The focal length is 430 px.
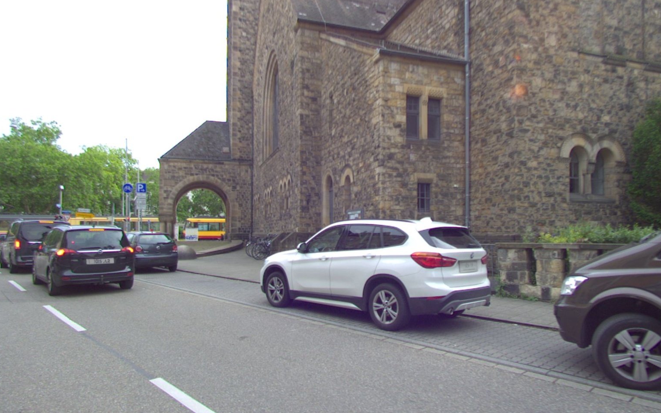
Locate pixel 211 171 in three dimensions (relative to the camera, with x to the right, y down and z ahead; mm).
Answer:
(-9335, -2667, 34039)

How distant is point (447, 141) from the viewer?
14382 millimetres

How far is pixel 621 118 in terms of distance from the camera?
13.6 meters

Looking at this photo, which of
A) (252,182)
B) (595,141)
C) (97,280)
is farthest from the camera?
(252,182)

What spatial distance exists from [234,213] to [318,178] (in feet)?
53.4

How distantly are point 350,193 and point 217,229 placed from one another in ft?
169

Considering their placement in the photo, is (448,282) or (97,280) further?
(97,280)

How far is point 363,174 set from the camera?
588 inches

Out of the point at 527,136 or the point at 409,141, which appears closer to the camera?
the point at 527,136

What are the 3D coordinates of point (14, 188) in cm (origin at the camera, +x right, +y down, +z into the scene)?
(-5323, -298, 7262)

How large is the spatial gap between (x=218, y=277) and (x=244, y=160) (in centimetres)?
2227

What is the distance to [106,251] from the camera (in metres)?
10.1

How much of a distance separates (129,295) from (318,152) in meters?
11.6

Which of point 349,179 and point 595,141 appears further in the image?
point 349,179

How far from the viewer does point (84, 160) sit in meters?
80.0

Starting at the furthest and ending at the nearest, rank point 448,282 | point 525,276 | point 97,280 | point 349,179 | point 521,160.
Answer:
point 349,179
point 521,160
point 97,280
point 525,276
point 448,282

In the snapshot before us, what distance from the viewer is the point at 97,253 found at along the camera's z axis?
9.78 m

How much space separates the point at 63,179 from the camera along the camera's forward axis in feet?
247

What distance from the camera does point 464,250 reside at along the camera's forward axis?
594 cm

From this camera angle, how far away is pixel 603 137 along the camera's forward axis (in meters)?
13.3

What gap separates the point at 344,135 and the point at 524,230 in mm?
7644

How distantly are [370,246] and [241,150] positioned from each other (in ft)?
97.8

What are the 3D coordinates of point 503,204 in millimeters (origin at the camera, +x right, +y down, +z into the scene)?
(5132, -52, 12837)
